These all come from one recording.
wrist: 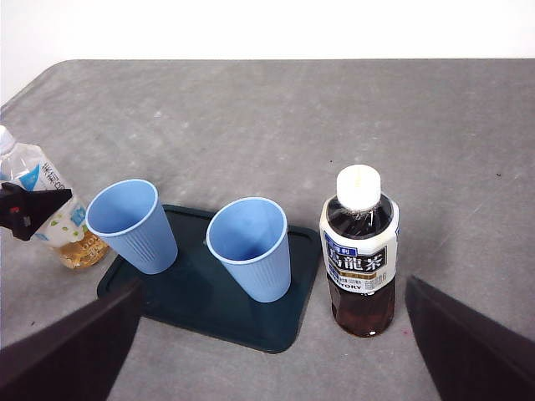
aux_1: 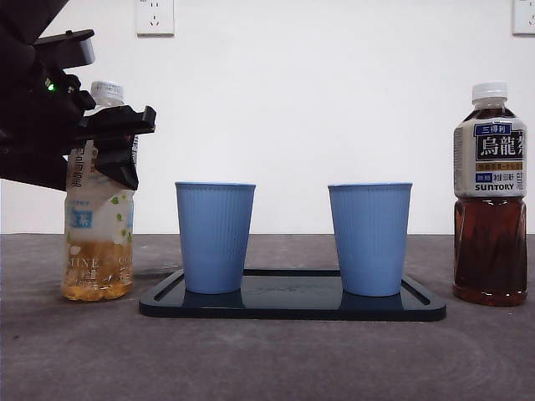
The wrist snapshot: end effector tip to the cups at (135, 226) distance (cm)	32
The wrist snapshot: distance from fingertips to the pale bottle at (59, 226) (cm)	41
